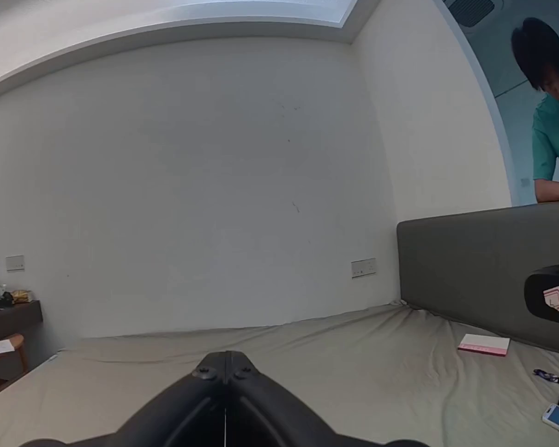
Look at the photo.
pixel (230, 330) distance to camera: 131.1 cm
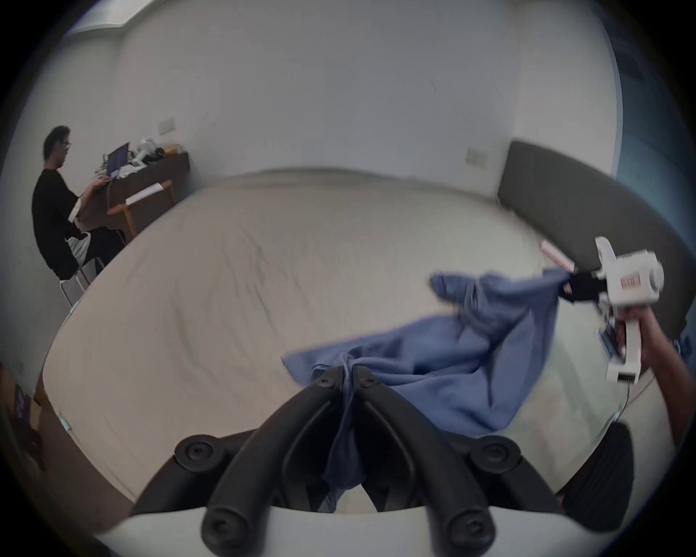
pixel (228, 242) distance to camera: 49.2 cm
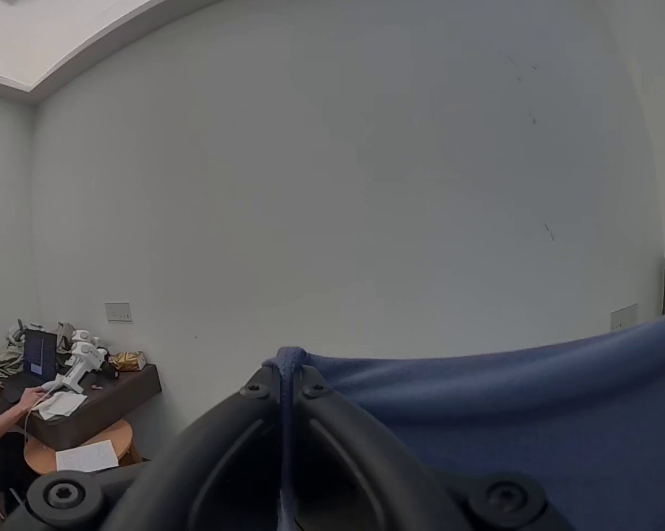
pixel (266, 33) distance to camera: 97.0 cm
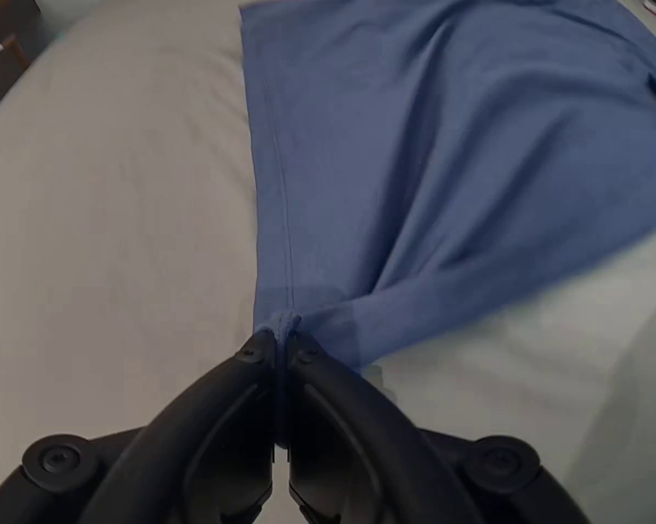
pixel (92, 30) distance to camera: 44.7 cm
